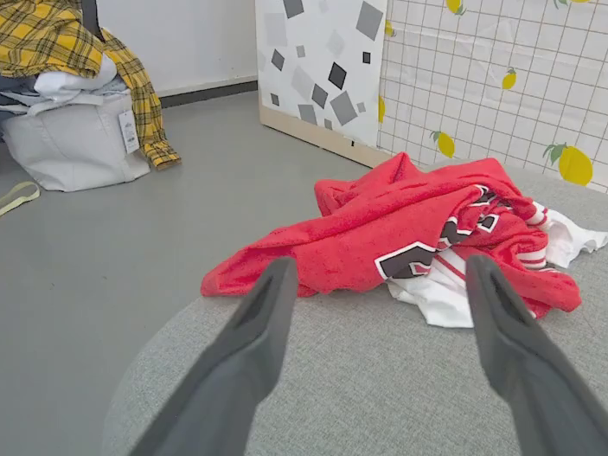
### What depth would a depth sensor at the camera report for the spot at pixel (203, 177)? In inches, please.
52.8

### How far back from the spot at pixel (456, 362) is the spot at pixel (169, 367) along the optical axis? In inches, please.
1.8

### Between the spot at pixel (240, 81) and the spot at pixel (169, 367), what's the distance? In inches, please.
74.9

### Can you tell how far the spot at pixel (187, 138) is from the camera? In inches, please.
63.5

### From the camera, how far is the spot at pixel (428, 242)? In inches, please.
10.6

### The spot at pixel (240, 81) is further than the spot at pixel (448, 1) by how much? In inches, please.
41.5

### What distance is there between the spot at pixel (448, 1) and the spot at pixel (428, 242)? In inches, please.
36.6

